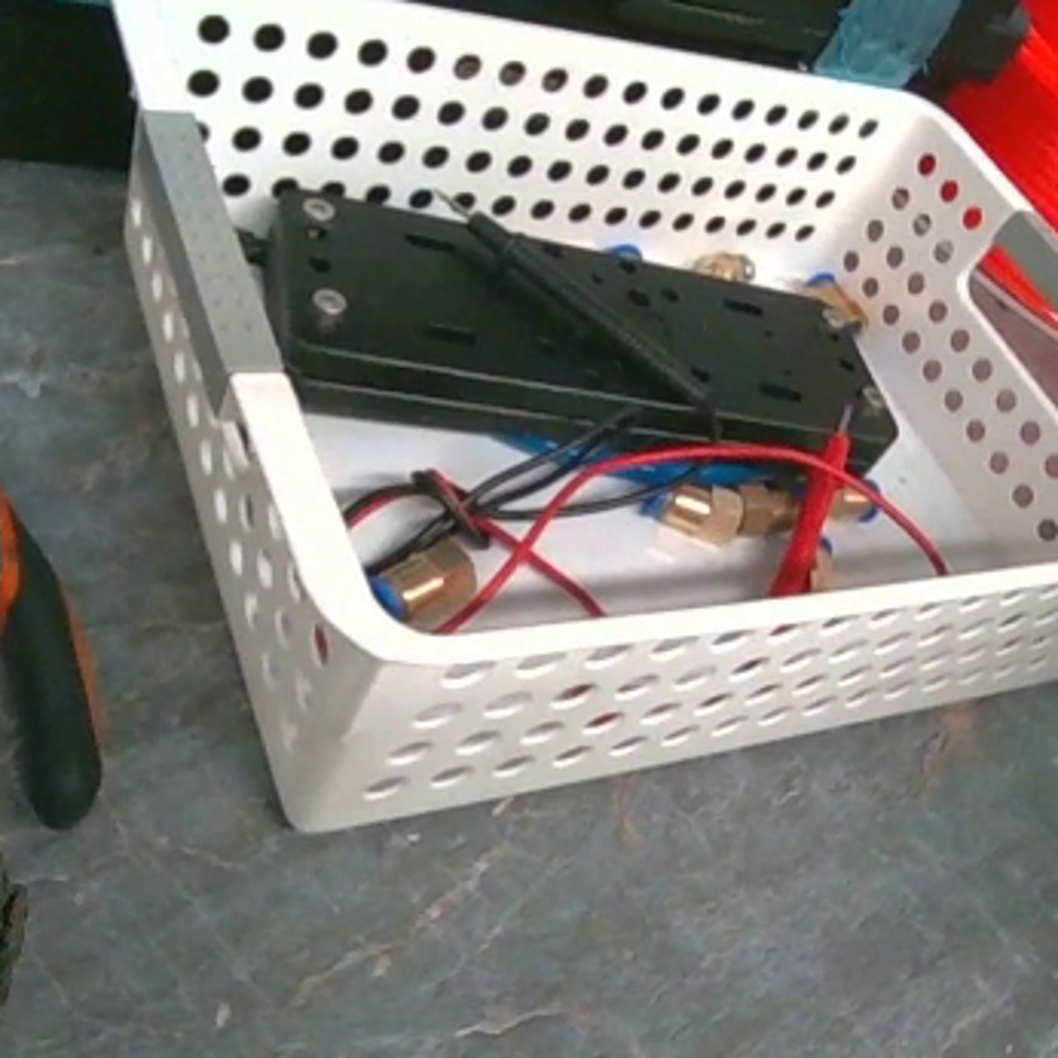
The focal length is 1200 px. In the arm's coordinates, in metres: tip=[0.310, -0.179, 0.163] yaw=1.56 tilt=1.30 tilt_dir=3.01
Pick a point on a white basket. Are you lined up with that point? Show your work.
White basket: at (658, 668)
Spot straight below the gripper: below the picture
Error right in the picture ≈ 0.049 m
Error up in the picture ≈ 0.111 m
Picture right, in the arm's axes = (cos(yaw), sin(yaw)) = (cos(1.56), sin(1.56)) = (0.011, 1.000)
Picture up, in the arm's axes = (-sin(yaw), cos(yaw)) = (-1.000, 0.011)
Move = error right * picture right + error up * picture up = 0.049 * (0.011, 1.000) + 0.111 * (-1.000, 0.011) = (-0.110, 0.050) m
New position = tip + move = (0.310, -0.179) + (-0.110, 0.050) = (0.200, -0.129) m
Length of the move = sqrt((-0.110)^2 + 0.050^2) = 0.121 m
Lined up (within 0.02 m)? 0.121 >= 0.02, so no
